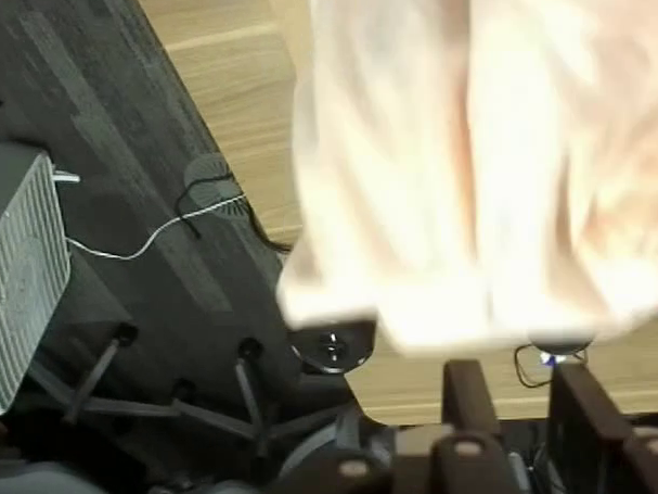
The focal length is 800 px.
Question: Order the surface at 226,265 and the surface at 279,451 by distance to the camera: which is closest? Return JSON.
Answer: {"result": "surface at 226,265"}

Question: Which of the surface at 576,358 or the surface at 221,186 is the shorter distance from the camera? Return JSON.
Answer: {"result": "surface at 576,358"}

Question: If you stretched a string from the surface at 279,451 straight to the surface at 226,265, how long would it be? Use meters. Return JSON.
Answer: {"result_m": 0.83}

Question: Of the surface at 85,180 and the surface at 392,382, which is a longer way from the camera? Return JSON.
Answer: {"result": "surface at 85,180"}

